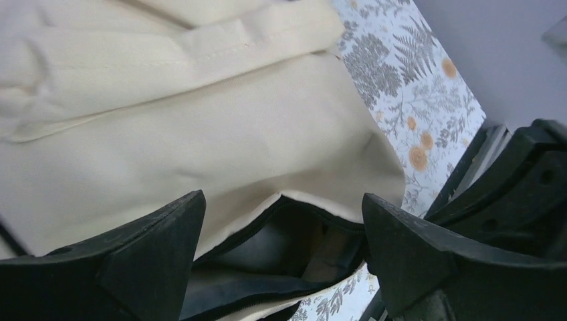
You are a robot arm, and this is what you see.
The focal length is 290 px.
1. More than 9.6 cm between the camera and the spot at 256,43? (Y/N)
Y
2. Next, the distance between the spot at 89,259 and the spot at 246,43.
about 15.5 cm
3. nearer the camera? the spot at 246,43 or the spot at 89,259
the spot at 89,259
